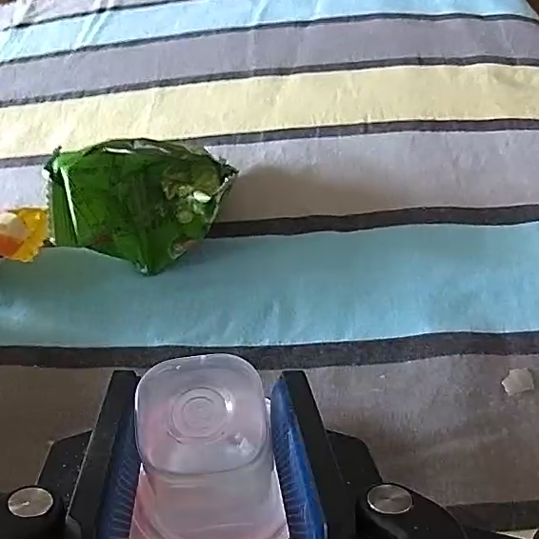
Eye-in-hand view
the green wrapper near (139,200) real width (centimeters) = 5.5
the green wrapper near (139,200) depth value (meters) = 0.181
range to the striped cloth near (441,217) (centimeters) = 18.7
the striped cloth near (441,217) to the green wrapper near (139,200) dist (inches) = 4.0
